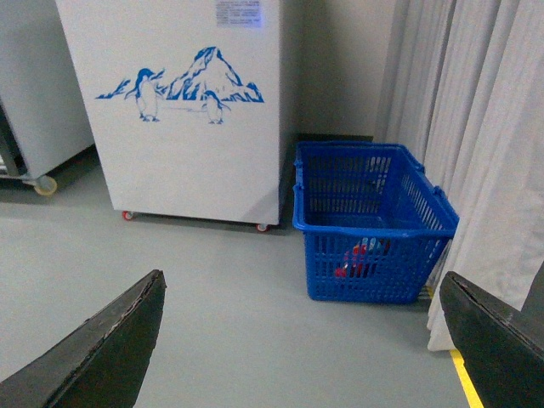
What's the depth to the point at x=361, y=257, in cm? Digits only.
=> 73.8
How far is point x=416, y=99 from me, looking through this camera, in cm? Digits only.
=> 93.9
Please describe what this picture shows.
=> The picture shows a blue plastic crate containing some red items on a grey floor, beside a large white cabinet-like unit on casters and a pale curtain-like surface, with dark gripper fingers at the lower edges.
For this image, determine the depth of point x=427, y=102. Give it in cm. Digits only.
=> 82.0
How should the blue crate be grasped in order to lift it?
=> Firmly, by its upper rim.
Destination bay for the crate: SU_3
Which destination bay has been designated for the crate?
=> The designated destination bay is SU_3.
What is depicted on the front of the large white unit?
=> It bears a blue line drawing of penguins in front of mountains.
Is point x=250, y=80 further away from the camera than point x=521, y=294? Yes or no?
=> yes
